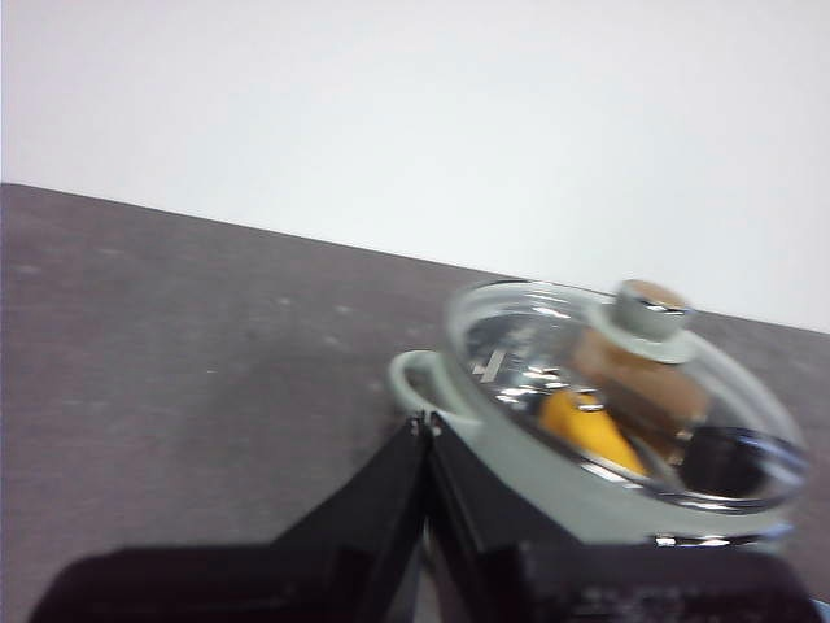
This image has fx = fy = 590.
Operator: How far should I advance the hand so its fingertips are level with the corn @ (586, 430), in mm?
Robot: ~239 millimetres
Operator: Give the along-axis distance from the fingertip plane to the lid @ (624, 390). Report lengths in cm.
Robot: ~24.1 centimetres
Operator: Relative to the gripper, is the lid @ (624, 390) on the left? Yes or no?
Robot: no
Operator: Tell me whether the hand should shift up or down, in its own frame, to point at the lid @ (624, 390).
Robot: down
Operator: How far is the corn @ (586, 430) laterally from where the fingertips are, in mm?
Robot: 112 millimetres right
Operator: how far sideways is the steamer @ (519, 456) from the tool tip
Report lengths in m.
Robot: 0.049 metres right
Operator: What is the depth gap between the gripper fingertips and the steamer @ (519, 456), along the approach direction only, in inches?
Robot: ~5.6 inches
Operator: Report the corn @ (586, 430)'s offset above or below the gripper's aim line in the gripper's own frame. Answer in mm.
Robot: 148 millimetres down
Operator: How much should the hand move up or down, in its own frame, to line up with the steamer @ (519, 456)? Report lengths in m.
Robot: 0.103 metres down
